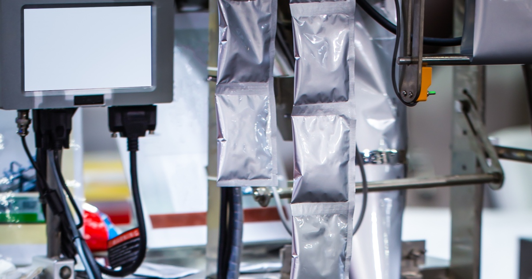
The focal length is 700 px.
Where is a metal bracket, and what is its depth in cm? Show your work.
Location: (479, 140)
Edges: (464, 91), (499, 187)
Size in the image = √((499 − 464)² + (187 − 91)²) = 102 px
True size ≈ 14.0 cm
Distance from the camera = focal length × true size / size in the image = 700 × 14.0 / 102 = 96.1 cm
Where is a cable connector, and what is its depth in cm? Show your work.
Location: (132, 122)
Edges: (109, 124), (156, 120)
Size in the image = √((156 − 109)² + (124 − 120)²) = 47 px
True size ≈ 5.3 cm
Distance from the camera = focal length × true size / size in the image = 700 × 5.3 / 47 = 78.9 cm
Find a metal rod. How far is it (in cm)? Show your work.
Location: (415, 183)
Edges: (270, 194), (498, 177)
Size in the image = √((498 − 270)² + (194 − 177)²) = 229 px
True size ≈ 28.1 cm
Distance from the camera = focal length × true size / size in the image = 700 × 28.1 / 229 = 85.9 cm
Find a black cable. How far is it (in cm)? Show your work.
Location: (45, 184)
Edges: (20, 137), (82, 225)
Size in the image = √((82 − 20)² + (225 − 137)²) = 108 px
True size ≈ 12.3 cm
Distance from the camera = focal length × true size / size in the image = 700 × 12.3 / 108 = 79.7 cm
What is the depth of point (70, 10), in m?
0.738
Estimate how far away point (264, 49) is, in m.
0.718
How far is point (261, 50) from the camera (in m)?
0.717
